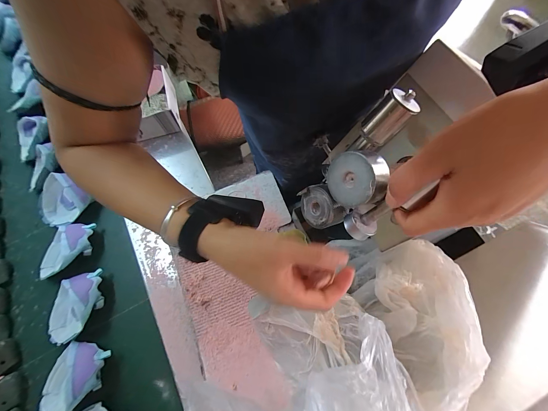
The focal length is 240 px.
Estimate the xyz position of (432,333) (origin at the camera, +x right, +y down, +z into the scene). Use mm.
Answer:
(205, 166, 311)

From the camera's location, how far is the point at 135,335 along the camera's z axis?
553 millimetres

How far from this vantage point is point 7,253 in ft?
2.080

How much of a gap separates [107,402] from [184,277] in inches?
10.91

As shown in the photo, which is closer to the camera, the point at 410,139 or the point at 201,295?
the point at 410,139

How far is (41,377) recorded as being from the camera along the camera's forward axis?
1.695 ft

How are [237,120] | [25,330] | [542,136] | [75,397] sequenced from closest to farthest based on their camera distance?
[542,136] < [75,397] < [25,330] < [237,120]

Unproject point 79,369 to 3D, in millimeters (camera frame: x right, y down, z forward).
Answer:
(-387, 326, 475)

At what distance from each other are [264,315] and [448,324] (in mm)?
219

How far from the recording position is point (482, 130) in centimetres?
14.3

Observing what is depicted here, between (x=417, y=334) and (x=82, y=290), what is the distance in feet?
2.181

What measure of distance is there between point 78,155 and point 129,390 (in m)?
0.508

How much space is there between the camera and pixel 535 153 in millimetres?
132

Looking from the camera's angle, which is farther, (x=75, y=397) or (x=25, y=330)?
(x=25, y=330)

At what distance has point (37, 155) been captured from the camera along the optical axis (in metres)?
0.709

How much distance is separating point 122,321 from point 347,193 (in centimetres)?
61.5

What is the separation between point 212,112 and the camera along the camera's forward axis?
2.808ft

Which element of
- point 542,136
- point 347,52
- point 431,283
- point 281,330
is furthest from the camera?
point 431,283

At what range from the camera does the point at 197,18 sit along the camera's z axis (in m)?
0.197

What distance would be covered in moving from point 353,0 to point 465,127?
130mm

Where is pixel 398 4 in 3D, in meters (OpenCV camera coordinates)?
(0.098, -0.160, 0.191)

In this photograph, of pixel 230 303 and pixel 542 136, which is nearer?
pixel 542 136

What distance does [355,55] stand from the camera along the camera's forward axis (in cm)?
22.2
